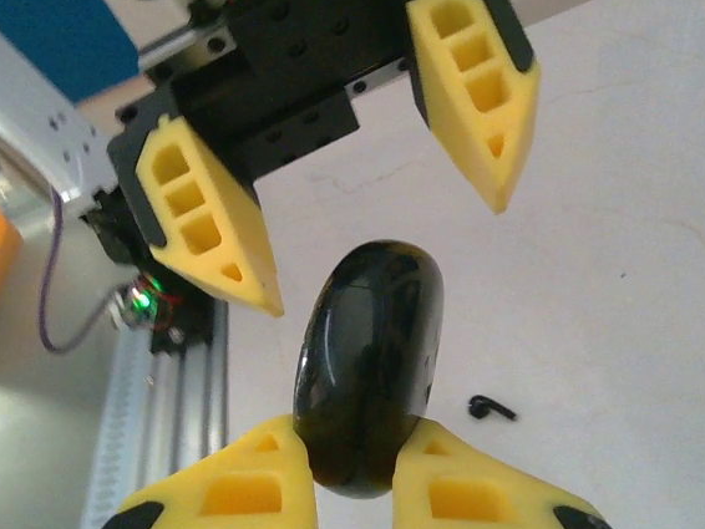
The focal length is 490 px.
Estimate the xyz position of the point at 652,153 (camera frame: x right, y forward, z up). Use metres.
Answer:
(0.276, 0.450, 0.102)

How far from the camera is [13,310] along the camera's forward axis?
2.118 feet

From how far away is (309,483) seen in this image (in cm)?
6.8

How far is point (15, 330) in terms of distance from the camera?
615 millimetres

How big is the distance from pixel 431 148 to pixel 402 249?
0.503 metres

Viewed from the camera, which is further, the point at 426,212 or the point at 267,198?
the point at 267,198

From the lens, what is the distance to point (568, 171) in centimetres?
47.1

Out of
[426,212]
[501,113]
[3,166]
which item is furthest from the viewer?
[3,166]

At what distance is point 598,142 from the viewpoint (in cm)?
48.2

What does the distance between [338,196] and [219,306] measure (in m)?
0.184

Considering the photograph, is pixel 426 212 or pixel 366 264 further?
pixel 426 212

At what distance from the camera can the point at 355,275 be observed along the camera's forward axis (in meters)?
0.080

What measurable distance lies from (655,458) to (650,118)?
339 mm

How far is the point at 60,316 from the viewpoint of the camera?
599mm

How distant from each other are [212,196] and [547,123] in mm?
478

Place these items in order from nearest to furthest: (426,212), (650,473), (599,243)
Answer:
1. (650,473)
2. (599,243)
3. (426,212)

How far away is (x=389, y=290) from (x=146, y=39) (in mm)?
718

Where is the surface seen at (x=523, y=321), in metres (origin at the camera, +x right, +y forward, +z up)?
(0.134, 0.383, -0.045)

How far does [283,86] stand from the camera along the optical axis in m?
0.180

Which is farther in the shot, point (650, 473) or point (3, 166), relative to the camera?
point (3, 166)

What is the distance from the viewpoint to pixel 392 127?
622 millimetres

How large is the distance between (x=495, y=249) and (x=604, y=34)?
0.361m

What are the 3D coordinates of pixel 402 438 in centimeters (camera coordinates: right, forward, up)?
(0.8, 8.1, -2.9)
